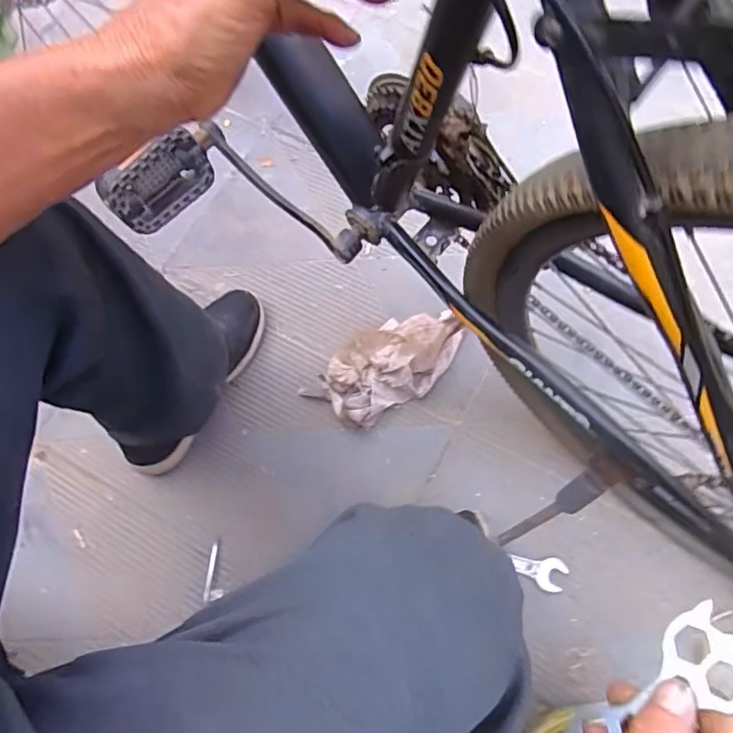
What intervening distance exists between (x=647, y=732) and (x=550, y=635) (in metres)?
0.452

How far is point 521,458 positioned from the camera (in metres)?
0.735

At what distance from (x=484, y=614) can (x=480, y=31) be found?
0.283m

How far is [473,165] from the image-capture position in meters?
0.495

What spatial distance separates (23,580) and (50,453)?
0.161 m

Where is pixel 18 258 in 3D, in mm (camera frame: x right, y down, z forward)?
(-210, -66, 364)

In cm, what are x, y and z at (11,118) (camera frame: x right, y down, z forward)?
(-15.7, -11.0, 26.7)

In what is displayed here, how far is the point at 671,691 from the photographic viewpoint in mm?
262

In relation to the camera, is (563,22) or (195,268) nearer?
(563,22)

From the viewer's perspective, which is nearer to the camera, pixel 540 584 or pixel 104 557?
pixel 540 584

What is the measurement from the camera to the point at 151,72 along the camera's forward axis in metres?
0.259

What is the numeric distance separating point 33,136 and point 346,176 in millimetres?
292

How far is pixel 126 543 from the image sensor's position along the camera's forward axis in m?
0.757

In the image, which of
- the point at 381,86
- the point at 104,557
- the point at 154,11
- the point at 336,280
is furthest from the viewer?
the point at 336,280

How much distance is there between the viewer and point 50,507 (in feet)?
2.604

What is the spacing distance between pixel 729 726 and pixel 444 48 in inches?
14.14

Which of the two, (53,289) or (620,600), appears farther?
(620,600)

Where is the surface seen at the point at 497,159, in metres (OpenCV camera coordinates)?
(0.111, -0.175, 0.488)

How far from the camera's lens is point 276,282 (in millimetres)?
859

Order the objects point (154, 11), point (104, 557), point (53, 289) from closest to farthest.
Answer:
point (154, 11) < point (53, 289) < point (104, 557)

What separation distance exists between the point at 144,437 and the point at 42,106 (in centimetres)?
44.5

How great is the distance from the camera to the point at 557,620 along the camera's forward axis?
671mm

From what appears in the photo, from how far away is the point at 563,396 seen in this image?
47.3cm
